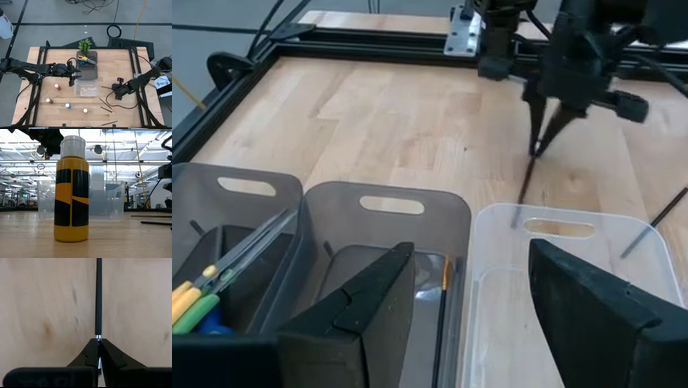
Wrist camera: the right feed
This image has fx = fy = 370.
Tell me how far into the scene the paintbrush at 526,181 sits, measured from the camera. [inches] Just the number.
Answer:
16.2
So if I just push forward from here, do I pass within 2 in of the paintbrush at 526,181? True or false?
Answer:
False.
